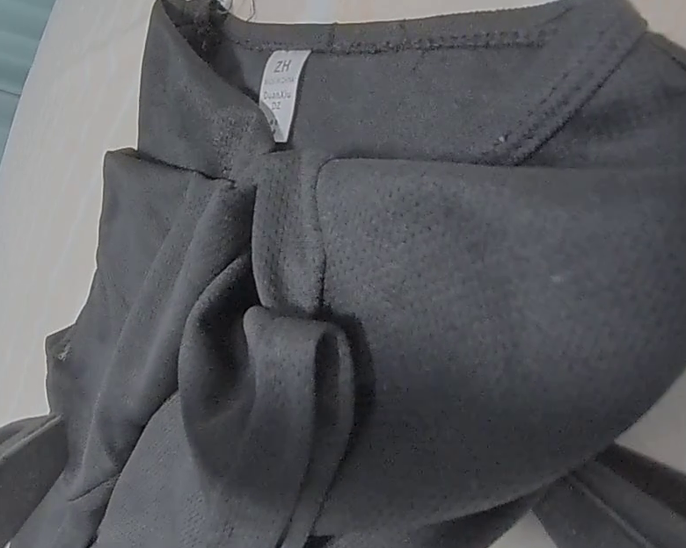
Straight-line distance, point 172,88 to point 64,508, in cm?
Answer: 22.1
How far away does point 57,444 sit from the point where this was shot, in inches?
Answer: 3.3
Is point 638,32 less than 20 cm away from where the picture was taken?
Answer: Yep
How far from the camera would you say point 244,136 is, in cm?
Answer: 14.0
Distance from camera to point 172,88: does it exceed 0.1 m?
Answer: Yep
